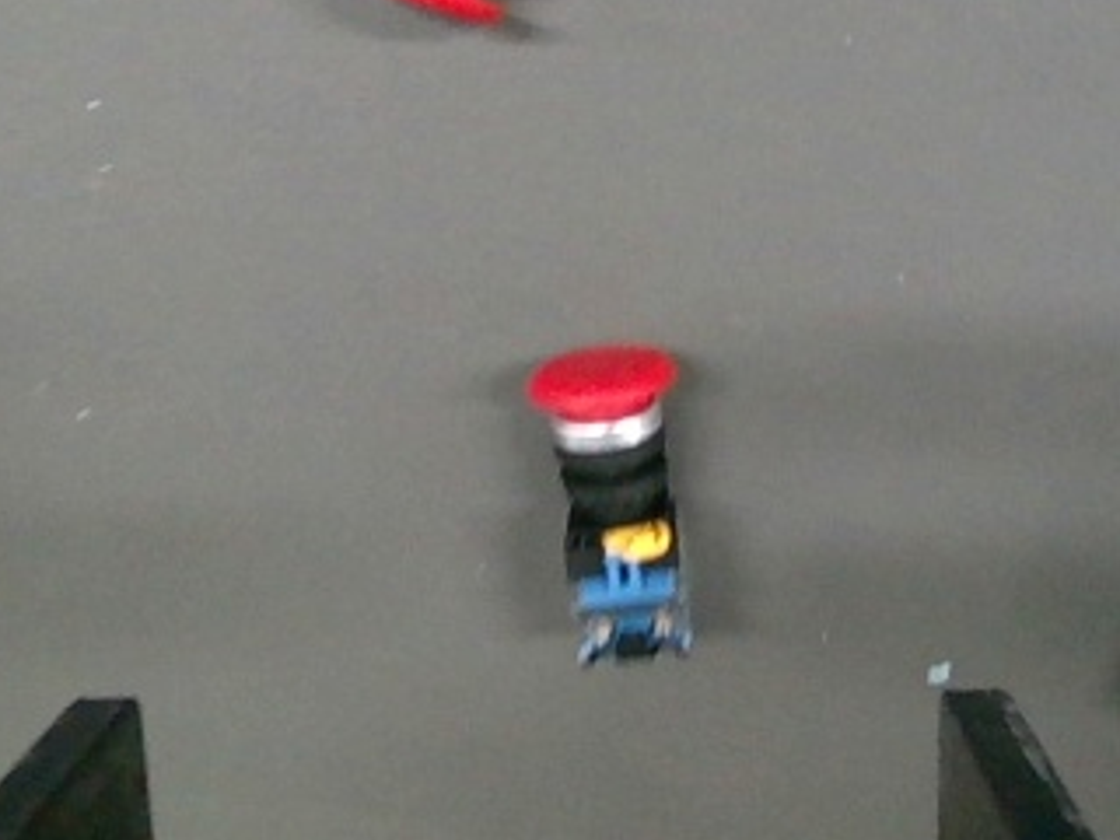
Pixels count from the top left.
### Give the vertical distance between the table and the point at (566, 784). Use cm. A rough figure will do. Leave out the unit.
0

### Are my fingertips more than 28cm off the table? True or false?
False

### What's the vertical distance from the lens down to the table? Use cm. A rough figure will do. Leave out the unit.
35

